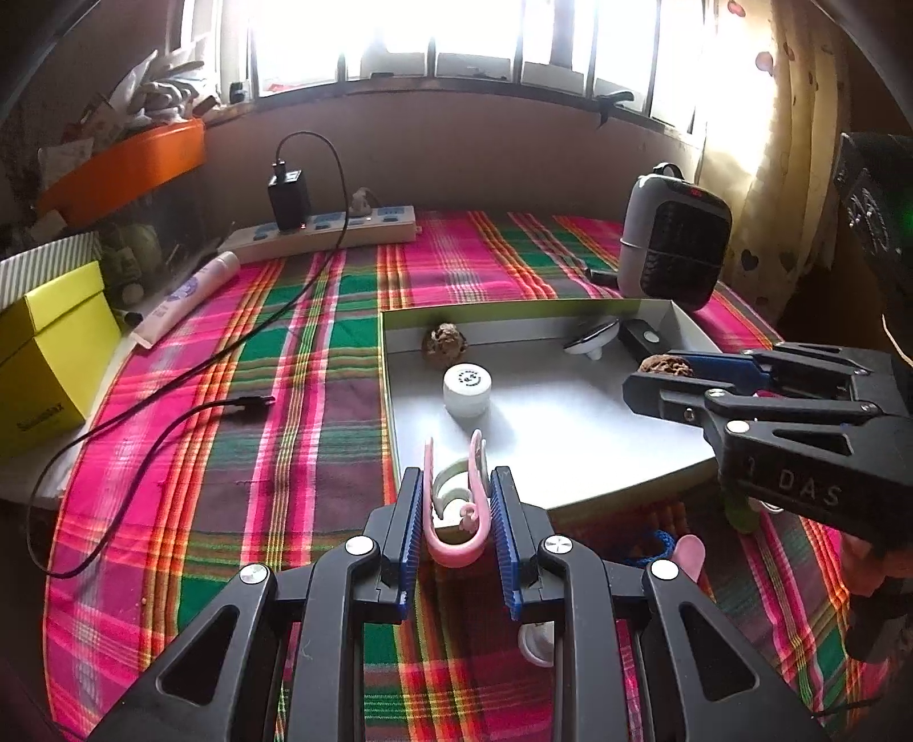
the white bottle cap near (467, 382) measured width	2.5 cm
the pink plastic clip distance from viewpoint	11.1 cm
